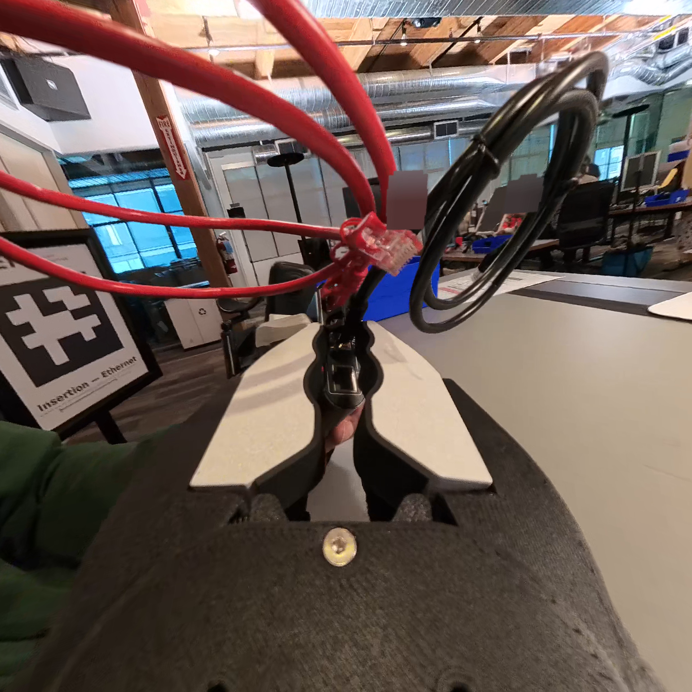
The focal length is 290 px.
real distance point (454, 38) to point (404, 49) - 0.87 m.
point (230, 575)-to-point (434, 30) depth gap - 3.70 m.
farthest of point (404, 49) and point (623, 256) - Point (404, 49).
